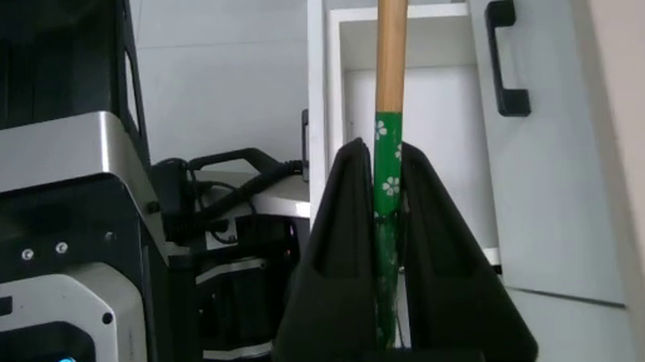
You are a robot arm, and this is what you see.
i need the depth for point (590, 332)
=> About 0.224 meters.
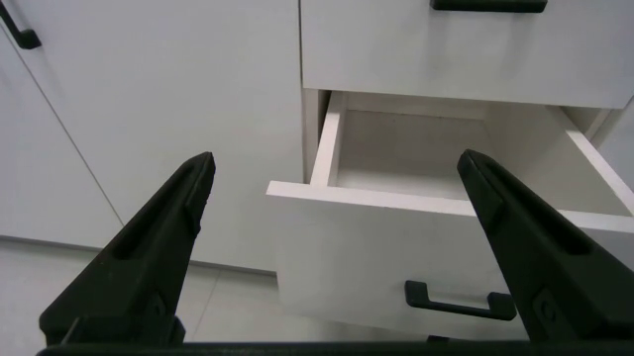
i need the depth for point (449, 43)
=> About 0.351 meters.
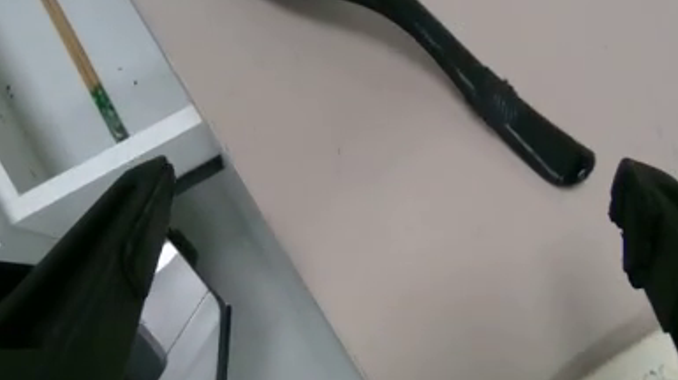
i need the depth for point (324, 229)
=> About 0.200 meters.
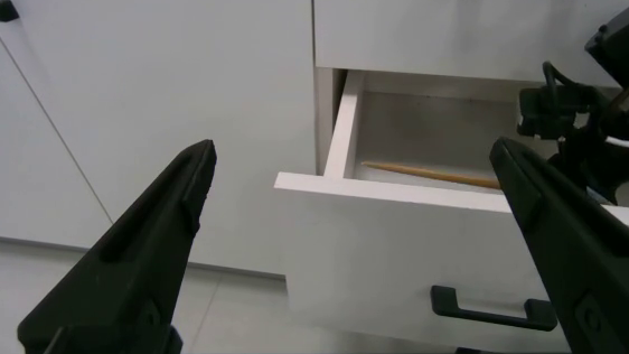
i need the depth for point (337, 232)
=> About 0.297 meters.
